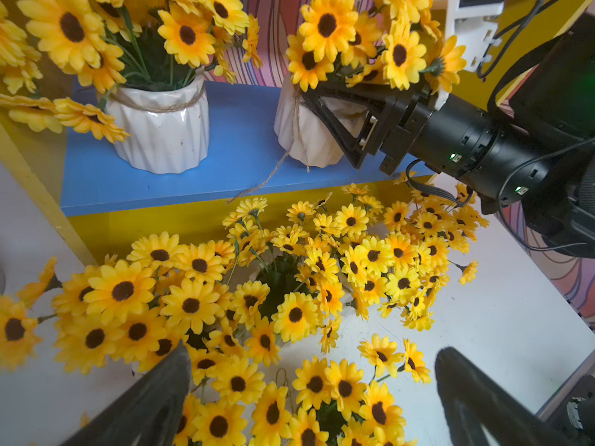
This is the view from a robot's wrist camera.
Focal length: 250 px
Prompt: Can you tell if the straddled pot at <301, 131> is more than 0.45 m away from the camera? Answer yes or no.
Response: No

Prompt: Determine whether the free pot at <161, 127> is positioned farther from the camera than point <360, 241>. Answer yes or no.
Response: No

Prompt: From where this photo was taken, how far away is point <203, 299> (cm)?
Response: ~18.9 cm

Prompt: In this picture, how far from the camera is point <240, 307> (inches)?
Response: ~8.9 in

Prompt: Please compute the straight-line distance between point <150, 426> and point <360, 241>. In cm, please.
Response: ~25.8 cm

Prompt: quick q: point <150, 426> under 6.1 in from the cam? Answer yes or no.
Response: Yes

